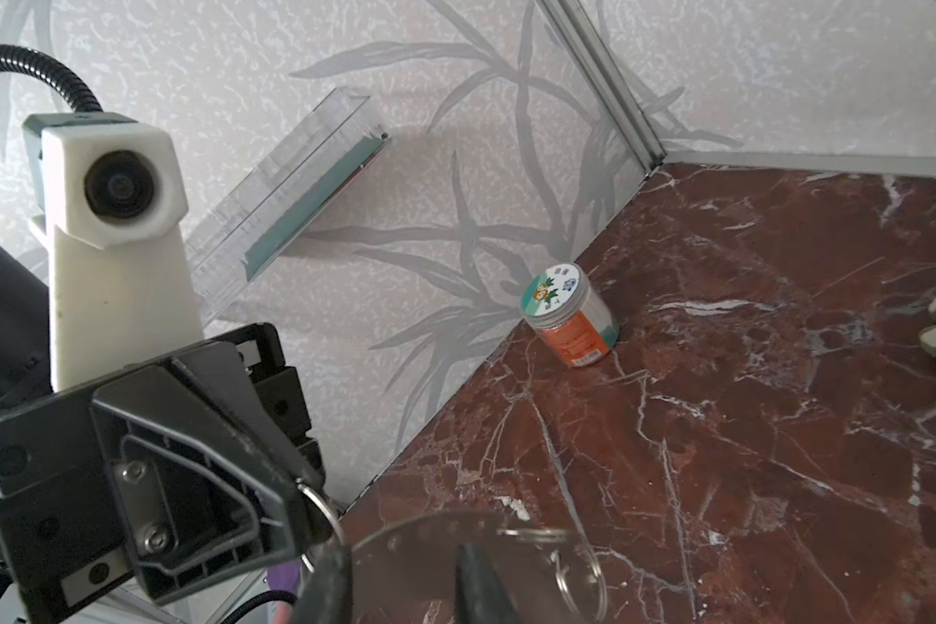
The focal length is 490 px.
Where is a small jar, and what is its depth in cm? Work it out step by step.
Location: (567, 313)
Edge pixels: (540, 336), (599, 296)
Apparent span = √((599 - 540)² + (336 - 296)²) = 71 px
Physical span ≈ 7.7 cm
Distance from the camera = focal length · physical span / apparent span = 490 · 7.7 / 71 = 53.1 cm
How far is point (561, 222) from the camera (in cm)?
79.5
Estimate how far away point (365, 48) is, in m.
0.658
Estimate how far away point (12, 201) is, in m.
0.591
